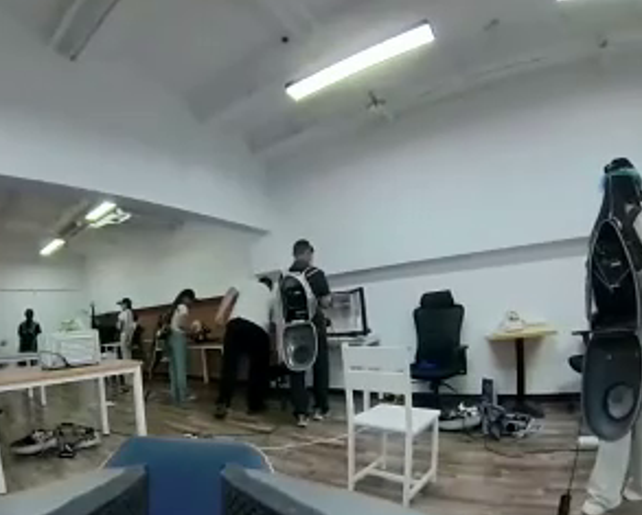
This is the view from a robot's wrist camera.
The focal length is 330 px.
* **pixel of the white chair:** column 393, row 426
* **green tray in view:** false
